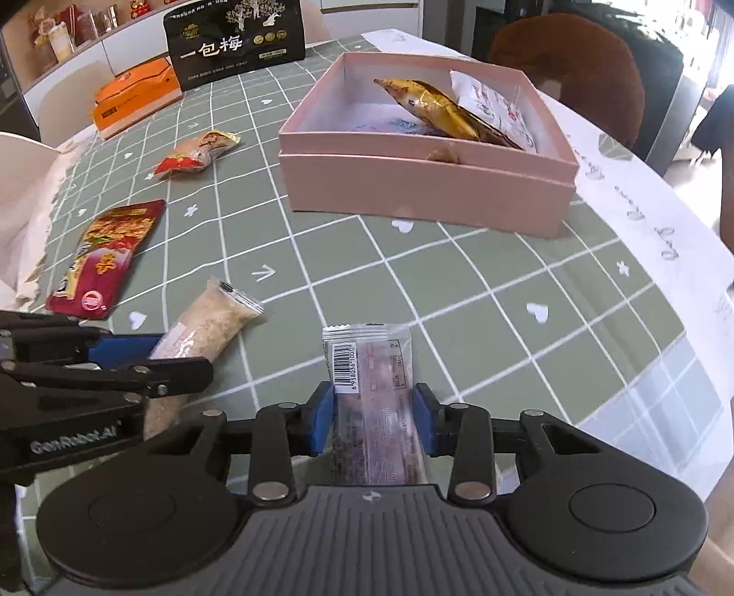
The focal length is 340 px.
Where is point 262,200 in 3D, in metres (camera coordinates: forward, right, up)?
(0.254, -0.088, 0.088)

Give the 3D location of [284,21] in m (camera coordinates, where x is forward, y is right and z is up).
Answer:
(0.404, -0.145, 0.480)

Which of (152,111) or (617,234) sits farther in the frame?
(152,111)

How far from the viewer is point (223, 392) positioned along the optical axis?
0.560 feet

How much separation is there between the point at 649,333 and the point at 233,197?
337 mm

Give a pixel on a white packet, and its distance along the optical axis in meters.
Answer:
(493, 106), 0.249 meters

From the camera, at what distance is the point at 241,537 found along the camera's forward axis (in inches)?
1.72

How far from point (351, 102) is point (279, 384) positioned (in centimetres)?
31.6

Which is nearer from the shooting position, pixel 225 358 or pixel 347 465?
pixel 347 465

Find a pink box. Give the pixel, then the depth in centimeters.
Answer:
(426,179), 20.4 centimeters

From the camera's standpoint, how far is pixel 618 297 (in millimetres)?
197

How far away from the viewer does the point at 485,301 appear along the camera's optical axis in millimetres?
197

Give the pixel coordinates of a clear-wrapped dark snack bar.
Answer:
(374, 394)

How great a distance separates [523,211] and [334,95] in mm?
211

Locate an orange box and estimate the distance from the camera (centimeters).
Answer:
(137,98), 36.3 centimeters

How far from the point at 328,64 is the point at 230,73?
17.5 cm

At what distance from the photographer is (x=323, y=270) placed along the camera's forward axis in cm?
21.3

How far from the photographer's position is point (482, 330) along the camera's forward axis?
0.616ft

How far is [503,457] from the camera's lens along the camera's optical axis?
145mm

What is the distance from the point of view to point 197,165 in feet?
0.869

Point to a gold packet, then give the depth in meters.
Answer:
(440,112), 0.227 meters

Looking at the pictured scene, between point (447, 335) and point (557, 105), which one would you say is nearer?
point (447, 335)

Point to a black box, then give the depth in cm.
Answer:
(234, 39), 40.2 cm
